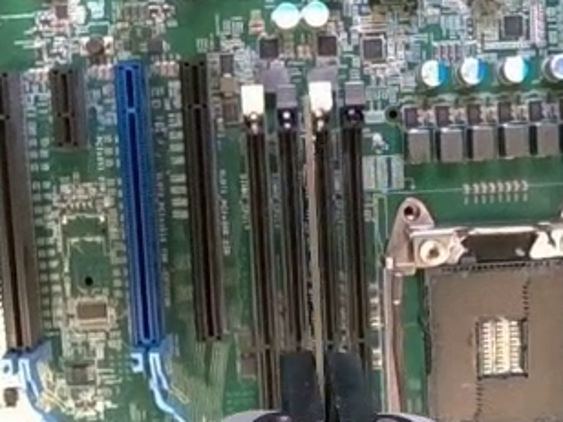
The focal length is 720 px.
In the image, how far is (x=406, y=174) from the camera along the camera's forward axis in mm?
239

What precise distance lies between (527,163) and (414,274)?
0.053m

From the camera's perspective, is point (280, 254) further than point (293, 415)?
Yes

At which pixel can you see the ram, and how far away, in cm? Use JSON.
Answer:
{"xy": [317, 271], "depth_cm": 23.9}

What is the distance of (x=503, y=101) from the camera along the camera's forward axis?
0.236 meters

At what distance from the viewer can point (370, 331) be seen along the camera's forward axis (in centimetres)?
24.3

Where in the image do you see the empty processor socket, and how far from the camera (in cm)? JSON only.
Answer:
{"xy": [503, 338], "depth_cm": 24.5}

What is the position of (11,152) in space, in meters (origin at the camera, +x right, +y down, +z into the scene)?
(-0.086, -0.019, 0.228)

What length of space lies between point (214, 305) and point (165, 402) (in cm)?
3.4

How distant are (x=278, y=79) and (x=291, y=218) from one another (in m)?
0.045

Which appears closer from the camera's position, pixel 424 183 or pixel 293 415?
pixel 293 415

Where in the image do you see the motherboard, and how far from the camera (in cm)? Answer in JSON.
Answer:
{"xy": [92, 55], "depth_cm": 23.1}

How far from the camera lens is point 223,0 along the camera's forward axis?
0.230m

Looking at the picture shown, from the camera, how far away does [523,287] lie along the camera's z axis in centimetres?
24.3

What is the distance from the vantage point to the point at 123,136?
0.228 meters

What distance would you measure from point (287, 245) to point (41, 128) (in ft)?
0.295

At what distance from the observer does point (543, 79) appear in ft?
0.774

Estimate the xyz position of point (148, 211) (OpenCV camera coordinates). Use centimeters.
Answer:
(-4.3, 0.0, 23.1)

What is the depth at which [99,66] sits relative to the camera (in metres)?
0.231
